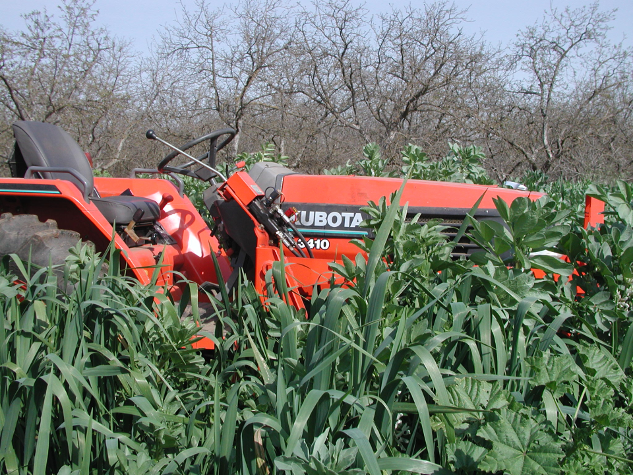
est. distance the black seat cushion located at x=51, y=150 to the decal on tractor located at x=329, y=220	1.40 meters
estimated depth of pixel x=583, y=274	2.48 meters
sensor-to-tractor grille distance	3.16 meters
range to the decal on tractor located at x=329, y=220	3.17 meters
range pixel x=583, y=274 to the tractor grille located at x=453, y=225	0.76 meters
the black seat cushion located at x=51, y=150 depth	3.51 meters
